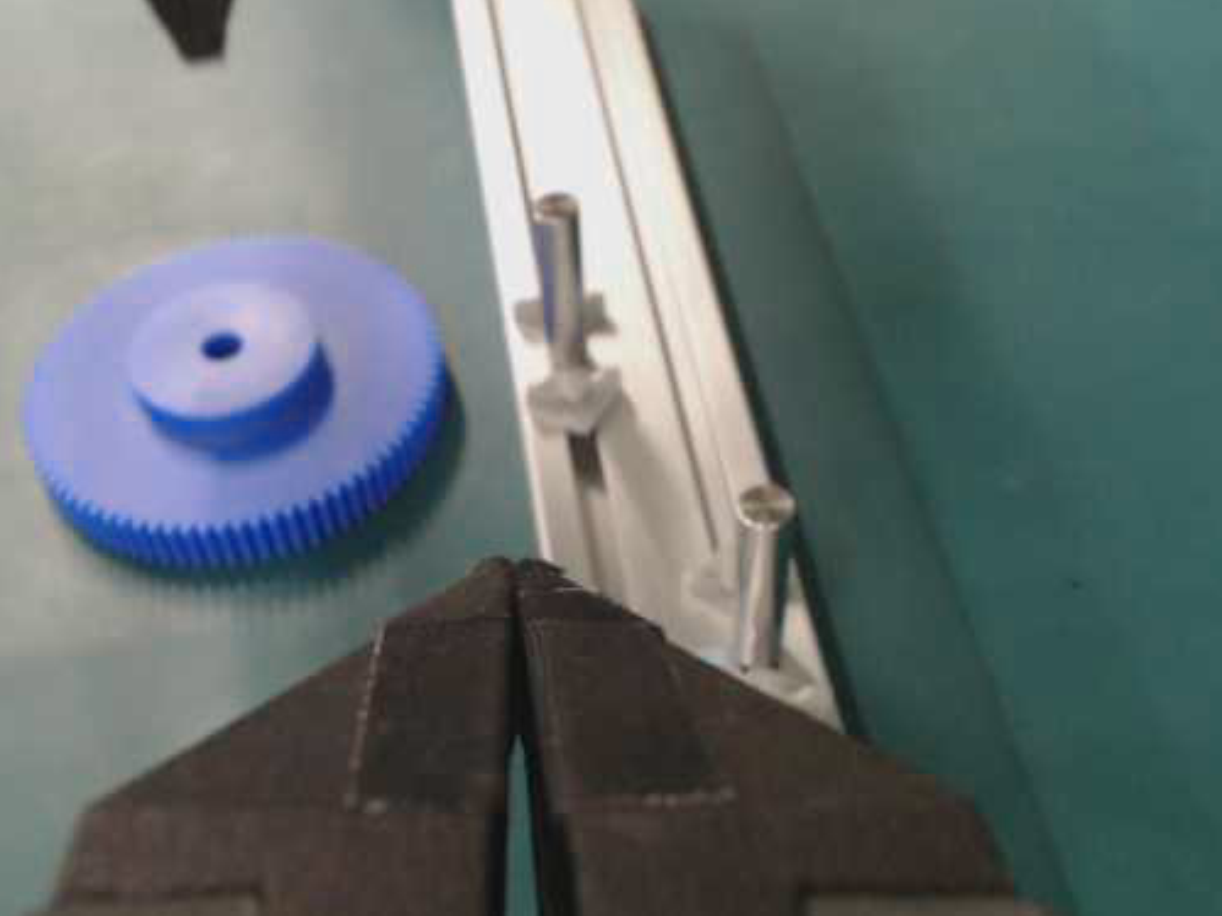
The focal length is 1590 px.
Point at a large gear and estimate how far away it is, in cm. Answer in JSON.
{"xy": [241, 397], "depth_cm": 44.6}
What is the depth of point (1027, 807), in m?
0.37
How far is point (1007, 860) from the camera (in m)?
0.36
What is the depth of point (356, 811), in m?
0.09
